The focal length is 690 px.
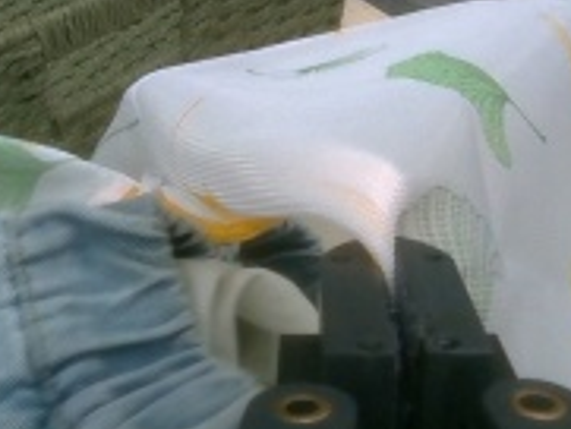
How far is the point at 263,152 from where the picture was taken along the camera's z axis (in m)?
0.147

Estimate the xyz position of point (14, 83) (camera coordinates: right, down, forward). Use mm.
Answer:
(-110, -53, 286)

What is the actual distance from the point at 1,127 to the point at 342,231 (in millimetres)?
216

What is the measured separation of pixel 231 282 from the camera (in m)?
0.142

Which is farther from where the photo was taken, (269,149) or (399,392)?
(269,149)

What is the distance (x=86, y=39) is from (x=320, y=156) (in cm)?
19.6

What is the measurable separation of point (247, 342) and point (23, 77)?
19.6 cm

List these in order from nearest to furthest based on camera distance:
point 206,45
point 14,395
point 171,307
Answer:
point 14,395
point 171,307
point 206,45

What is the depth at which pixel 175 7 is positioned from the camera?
1.108 feet

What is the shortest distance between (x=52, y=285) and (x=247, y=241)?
0.040m

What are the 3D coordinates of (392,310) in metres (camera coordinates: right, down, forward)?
(0.015, 0.013, 0.091)

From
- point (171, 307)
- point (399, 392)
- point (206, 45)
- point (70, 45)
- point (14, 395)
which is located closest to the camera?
point (399, 392)

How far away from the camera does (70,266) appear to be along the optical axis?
0.431 ft

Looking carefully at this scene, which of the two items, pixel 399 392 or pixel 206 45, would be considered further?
pixel 206 45

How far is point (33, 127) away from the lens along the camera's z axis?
0.307m

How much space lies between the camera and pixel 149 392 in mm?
119

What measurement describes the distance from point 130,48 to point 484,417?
29.4cm

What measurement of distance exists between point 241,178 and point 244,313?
29mm

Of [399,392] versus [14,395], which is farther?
[14,395]

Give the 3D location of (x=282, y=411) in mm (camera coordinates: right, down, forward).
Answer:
(0, 20, 69)

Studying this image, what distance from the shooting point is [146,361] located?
0.124 metres

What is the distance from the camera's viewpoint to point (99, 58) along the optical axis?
1.040 feet

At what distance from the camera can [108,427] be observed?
4.36 inches
